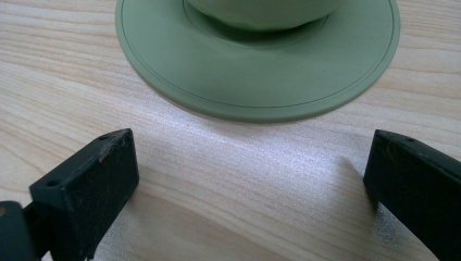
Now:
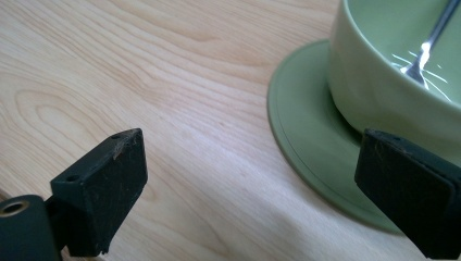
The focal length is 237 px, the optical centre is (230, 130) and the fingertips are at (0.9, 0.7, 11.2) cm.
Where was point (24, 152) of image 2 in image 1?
out of view
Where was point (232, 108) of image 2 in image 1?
[74, 33]
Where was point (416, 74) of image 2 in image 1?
out of view
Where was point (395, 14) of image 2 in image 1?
out of view
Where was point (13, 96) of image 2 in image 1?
out of view
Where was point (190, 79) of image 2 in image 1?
[21, 13]
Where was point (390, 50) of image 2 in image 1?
out of view
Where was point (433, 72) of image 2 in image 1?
out of view
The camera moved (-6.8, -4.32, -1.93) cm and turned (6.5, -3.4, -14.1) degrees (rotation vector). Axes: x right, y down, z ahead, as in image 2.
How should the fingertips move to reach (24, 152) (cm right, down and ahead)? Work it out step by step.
Same point in image 1: out of view, so can't triangulate
Depth by eye ≈ 13.8 cm
Right of the camera = (x - centre x) × depth / focal length = (24 - 230) × 13.8 / 237 = -12.0 cm
Down from the camera = (y - centre y) × depth / focal length = (152 - 130) × 13.8 / 237 = 1.3 cm
Offset = (right, down, depth) - fingertips = (-12.0, 1.3, 13.8) - (0.9, 0.7, 11.2) = (-12.9, 0.6, 2.6) cm
Between the fingers? no
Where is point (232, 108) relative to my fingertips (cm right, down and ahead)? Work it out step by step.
Same point in image 1: (74, 33)
Lens distortion: small
With the camera's turn undone = (74, 33) rotated by (-6.5, 3.4, 14.1) degrees = (122, 35)
Parallax in x = 122 - 232 = -110 px
Pixels from centre = 122 - 230 = -108 px
Depth = (focal length × move right - pixels from centre × move ahead) / parallax = (237 × (-6.8) - (-108) × (-1.93)) / (-110) = (-1611.6 - 208.44) / (-110) = -1820.04 / (-110) = 16.5 cm
Right of the camera = (x - centre x) × depth / focal length = (232 - 230) × 16.5 / 237 = 0.1 cm
Down from the camera = (y - centre y) × depth / focal length = (108 - 130) × 16.5 / 237 = -1.5 cm
Offset = (right, down, depth) - fingertips = (0.1, -1.5, 16.5) - (0.9, 0.7, 11.2) = (-0.8, -2.2, 5.3) cm
Between the fingers? no
